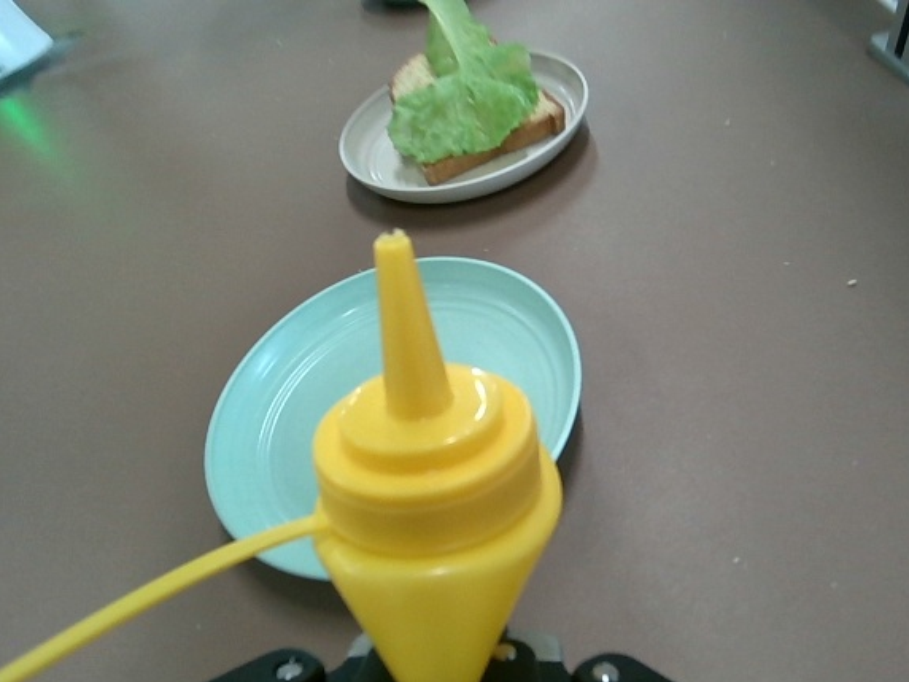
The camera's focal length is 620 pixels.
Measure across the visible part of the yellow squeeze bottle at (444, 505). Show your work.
Physical size ≈ 4.3 cm
Endpoints: (315, 465), (549, 538)
Size in pixels = √((549 - 315)² + (538 - 465)²) = 245 px
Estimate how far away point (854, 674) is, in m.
0.219
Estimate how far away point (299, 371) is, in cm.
35.6
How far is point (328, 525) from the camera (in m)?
0.106
